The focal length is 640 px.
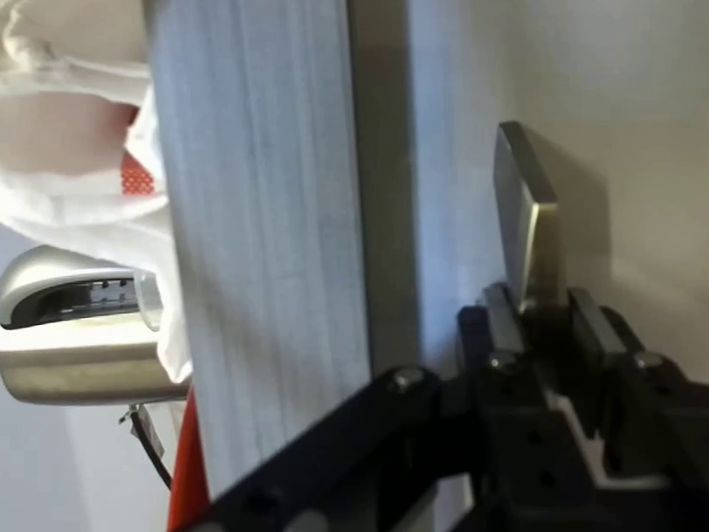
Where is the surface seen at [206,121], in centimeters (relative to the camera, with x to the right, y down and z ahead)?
(-2.7, -2.7, 12.2)

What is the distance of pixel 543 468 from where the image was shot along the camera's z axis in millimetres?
89

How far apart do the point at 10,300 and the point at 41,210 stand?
0.372m

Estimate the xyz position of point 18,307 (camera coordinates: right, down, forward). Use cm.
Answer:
(-26.0, 3.2, 52.9)

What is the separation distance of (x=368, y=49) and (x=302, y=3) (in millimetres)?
19

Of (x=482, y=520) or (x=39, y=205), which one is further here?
(x=39, y=205)

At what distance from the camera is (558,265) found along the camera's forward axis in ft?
0.472

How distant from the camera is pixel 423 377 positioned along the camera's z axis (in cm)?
12.0

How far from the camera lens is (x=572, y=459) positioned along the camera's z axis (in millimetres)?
91

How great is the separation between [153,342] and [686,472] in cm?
49.0

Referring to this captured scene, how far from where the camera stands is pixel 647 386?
0.388ft

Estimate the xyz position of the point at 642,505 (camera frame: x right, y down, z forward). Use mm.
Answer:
(42, 35, 90)

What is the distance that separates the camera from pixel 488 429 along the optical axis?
10.0 centimetres

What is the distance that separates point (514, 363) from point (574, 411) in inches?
1.51

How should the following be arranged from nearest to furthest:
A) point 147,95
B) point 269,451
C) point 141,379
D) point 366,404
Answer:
point 366,404
point 269,451
point 147,95
point 141,379

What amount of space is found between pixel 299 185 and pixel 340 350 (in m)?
0.036

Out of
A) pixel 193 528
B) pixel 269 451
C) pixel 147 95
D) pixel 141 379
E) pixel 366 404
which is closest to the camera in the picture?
pixel 193 528

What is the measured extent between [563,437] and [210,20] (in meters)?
0.094

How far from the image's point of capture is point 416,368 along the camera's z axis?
12.2 cm

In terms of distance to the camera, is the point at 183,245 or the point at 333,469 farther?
the point at 183,245

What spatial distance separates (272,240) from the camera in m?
0.128

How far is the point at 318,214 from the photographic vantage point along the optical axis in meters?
0.128

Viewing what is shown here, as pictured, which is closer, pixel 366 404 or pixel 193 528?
pixel 193 528
